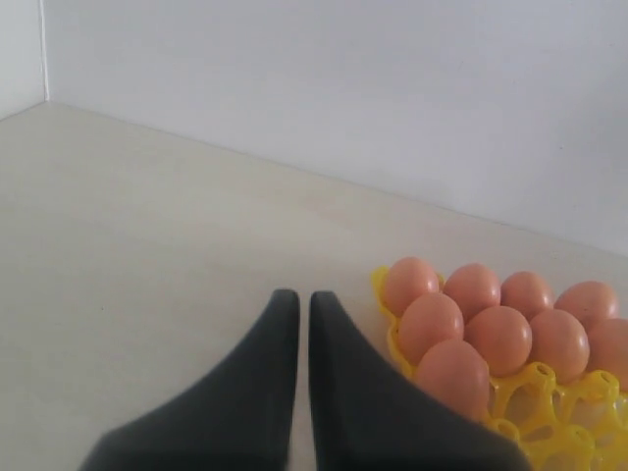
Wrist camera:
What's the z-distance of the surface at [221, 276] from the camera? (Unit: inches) 16.8 in
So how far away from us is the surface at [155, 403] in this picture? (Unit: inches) 12.1 in
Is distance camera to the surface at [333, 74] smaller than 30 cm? no
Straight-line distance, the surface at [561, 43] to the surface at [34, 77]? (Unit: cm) 63.5 cm
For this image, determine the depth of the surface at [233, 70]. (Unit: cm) 59.5 cm
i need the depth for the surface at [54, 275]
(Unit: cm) 38.8 cm
